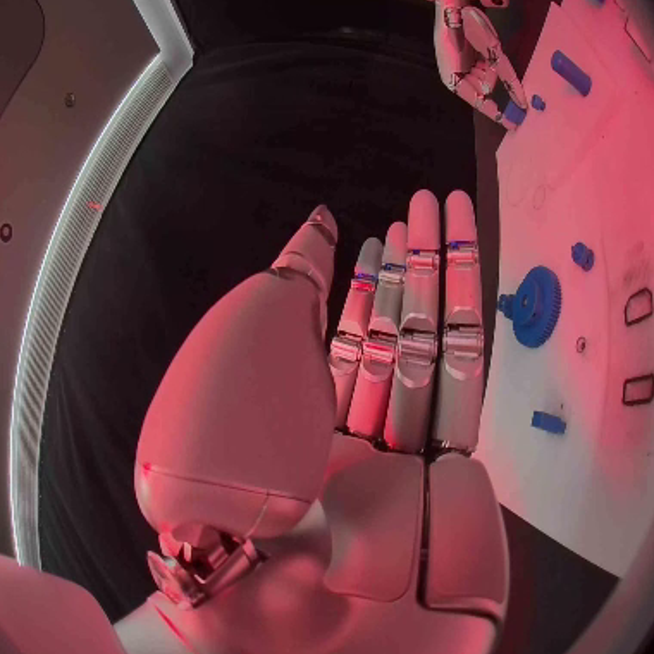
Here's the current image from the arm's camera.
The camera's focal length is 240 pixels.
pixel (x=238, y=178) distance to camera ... 62 centimetres
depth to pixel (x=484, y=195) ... 32 centimetres
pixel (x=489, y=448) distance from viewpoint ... 21 centimetres
